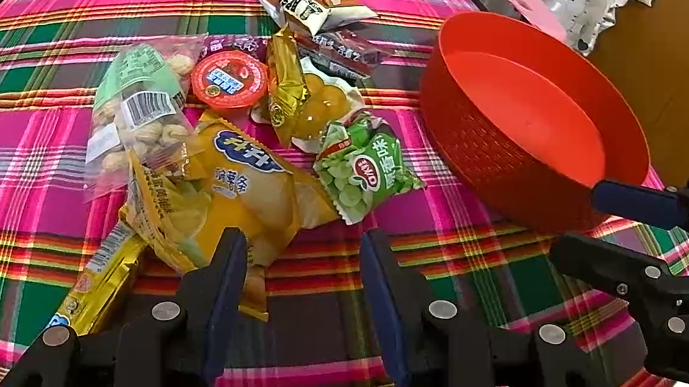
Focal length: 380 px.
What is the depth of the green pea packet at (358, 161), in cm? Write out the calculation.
Real span ~ 5.0 cm
Edges: (336, 121), (382, 202)
Span in the image = sqrt((382 - 336)**2 + (202 - 121)**2) = 93 px
Depth = focal length * real span / span in the image = 380 * 5.0 / 93 = 20.4 cm
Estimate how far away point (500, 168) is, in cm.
20.7
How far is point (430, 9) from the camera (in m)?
0.427
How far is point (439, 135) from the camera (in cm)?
25.0
